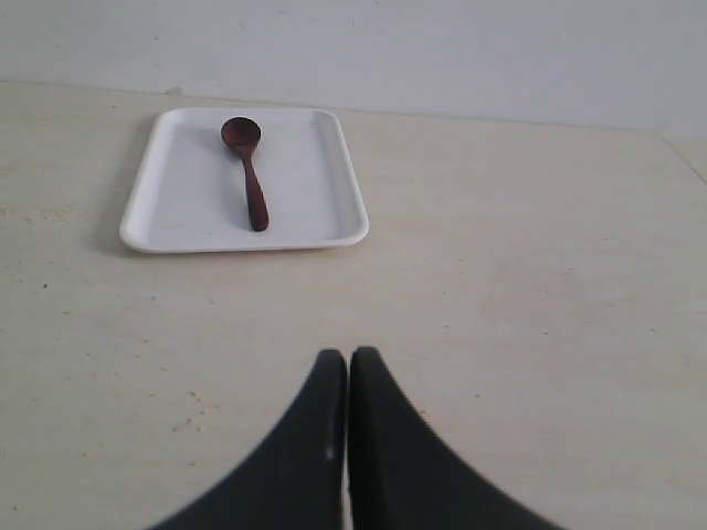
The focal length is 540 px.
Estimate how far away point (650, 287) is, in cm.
42.7
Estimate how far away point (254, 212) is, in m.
0.46
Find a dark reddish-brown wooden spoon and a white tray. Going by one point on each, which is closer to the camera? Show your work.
Dark reddish-brown wooden spoon: pixel (239, 133), depth ≈ 57.1 cm
White tray: pixel (188, 207), depth ≈ 47.1 cm
Depths: 47.1 < 57.1
Closer to the camera: white tray
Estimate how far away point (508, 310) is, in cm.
39.5
